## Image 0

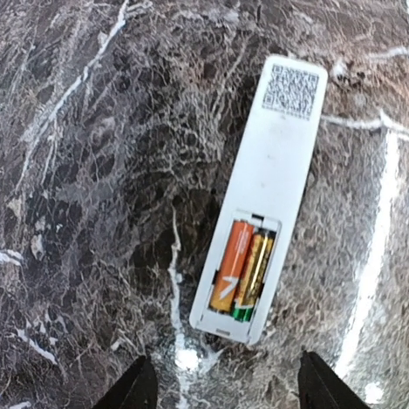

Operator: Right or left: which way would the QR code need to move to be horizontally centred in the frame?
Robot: left
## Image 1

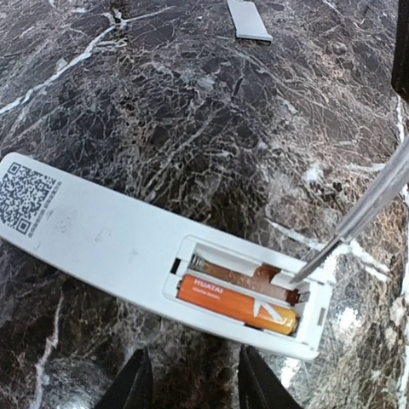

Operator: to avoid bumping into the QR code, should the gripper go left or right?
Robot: right
